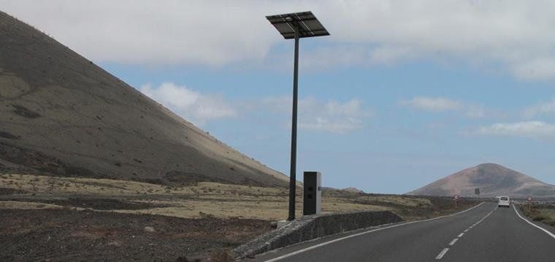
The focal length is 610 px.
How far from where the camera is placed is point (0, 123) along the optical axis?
78.2 meters

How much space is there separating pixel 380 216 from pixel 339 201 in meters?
37.3

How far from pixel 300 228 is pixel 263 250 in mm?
2761

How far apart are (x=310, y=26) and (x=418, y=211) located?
158 ft

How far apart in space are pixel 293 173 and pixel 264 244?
5035 mm

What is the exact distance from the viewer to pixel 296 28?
2045 cm

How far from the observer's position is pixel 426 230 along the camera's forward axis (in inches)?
928

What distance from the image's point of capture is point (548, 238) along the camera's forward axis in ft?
70.1

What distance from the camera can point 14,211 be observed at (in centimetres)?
2775

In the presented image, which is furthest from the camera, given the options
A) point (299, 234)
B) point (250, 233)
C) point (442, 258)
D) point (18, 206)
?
point (18, 206)

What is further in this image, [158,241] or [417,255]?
[158,241]

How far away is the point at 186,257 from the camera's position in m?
13.7

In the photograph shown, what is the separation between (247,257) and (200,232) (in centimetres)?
803

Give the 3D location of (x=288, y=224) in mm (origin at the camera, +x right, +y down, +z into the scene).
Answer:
(331, 2732, 17766)

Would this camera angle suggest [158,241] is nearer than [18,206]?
Yes

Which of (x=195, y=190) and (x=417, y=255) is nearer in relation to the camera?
(x=417, y=255)

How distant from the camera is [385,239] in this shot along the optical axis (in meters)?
19.0

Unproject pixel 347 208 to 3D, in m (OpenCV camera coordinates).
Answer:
(5.91, 6.55, 51.47)

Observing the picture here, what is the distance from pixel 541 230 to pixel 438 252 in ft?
46.1

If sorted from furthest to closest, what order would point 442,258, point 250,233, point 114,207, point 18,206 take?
point 114,207 > point 18,206 > point 250,233 > point 442,258

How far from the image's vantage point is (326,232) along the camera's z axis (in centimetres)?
1994

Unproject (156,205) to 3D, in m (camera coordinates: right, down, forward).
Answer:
(-7.68, 4.73, 38.62)

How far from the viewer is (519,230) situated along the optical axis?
26.2 meters
